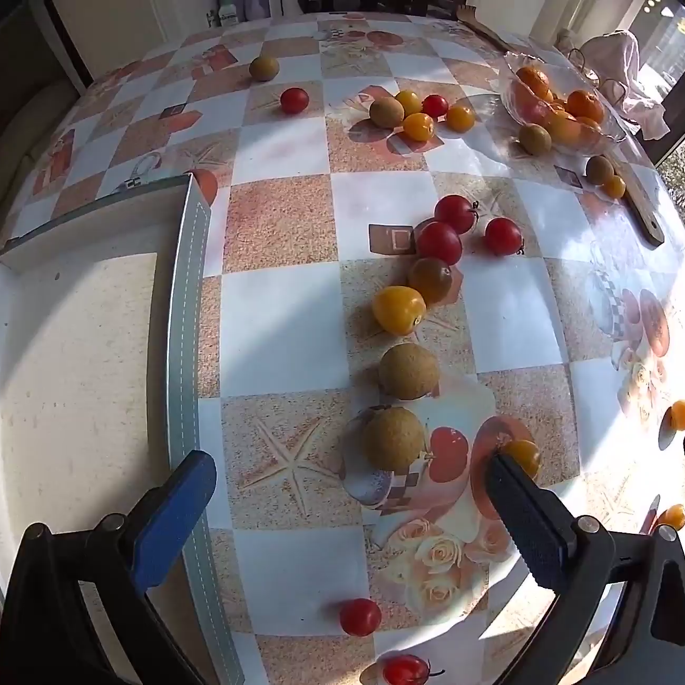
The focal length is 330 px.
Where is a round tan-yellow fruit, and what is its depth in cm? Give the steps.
Position in the image: (408, 369)
Edge pixels: (378, 371), (439, 371)
Apparent size = 439 - 378 = 61 px
Physical size: about 2.6 cm
Distance from the camera = focal length * physical size / apparent size = 330 * 2.6 / 61 = 14.1 cm
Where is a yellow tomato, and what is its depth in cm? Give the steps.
Position in the image: (399, 307)
Edge pixels: (380, 291), (416, 325)
Apparent size = sqrt((416 - 380)^2 + (325 - 291)^2) = 50 px
Physical size: about 2.3 cm
Distance from the camera = focal length * physical size / apparent size = 330 * 2.3 / 50 = 15.2 cm
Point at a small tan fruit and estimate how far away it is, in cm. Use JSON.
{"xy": [385, 113], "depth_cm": 17.5}
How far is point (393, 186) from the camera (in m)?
0.178
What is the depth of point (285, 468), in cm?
14.4
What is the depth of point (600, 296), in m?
0.167
